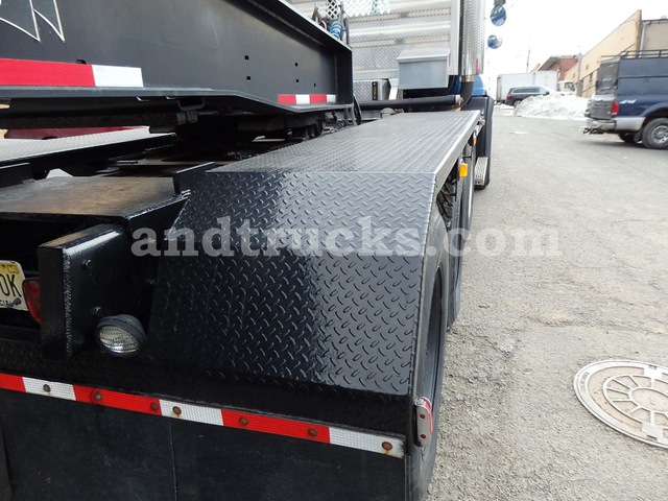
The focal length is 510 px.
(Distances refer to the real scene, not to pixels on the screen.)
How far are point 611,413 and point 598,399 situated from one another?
130mm

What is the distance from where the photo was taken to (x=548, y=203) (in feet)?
25.0

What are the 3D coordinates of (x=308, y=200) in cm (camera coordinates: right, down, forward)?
(-8, -15, 158)

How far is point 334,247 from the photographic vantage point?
4.55ft

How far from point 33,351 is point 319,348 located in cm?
95

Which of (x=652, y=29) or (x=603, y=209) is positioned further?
(x=652, y=29)

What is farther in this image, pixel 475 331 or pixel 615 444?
pixel 475 331

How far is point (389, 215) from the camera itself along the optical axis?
4.82 ft

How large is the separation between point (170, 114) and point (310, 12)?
3990 mm

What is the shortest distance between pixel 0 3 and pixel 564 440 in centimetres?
280

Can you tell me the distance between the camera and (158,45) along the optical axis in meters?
1.77

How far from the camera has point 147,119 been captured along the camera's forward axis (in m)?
2.35

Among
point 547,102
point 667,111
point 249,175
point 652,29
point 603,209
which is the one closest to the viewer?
point 249,175

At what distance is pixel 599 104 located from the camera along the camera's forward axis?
552 inches

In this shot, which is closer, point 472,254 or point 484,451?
point 484,451

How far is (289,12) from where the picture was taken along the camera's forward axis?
102 inches

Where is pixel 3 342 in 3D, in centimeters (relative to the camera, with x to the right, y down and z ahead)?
(-105, 29, 162)

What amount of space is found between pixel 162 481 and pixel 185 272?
652 mm

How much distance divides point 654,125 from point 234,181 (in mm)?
14857

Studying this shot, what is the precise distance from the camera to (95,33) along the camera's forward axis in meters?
1.49

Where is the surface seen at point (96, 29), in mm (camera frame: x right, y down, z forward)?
(-695, -647, 1491)

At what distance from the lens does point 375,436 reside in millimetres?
1269

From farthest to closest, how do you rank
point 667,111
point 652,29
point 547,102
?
1. point 547,102
2. point 652,29
3. point 667,111
